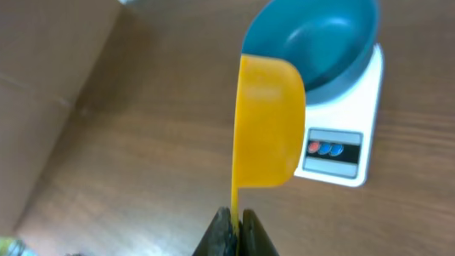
Question: What's the distance between the gripper's fingertips and the white scale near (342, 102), in cm? Don't use digits.
Answer: Twenty-nine centimetres

Question: Align with the yellow scoop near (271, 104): left or right?
Answer: Right

Question: After going 4.6 centimetres forward, am I still short of the yellow scoop?
Answer: No

Question: In this camera frame, is the yellow scoop above or below where the gripper is pointing, i.e. should it move up or down?
Answer: Up

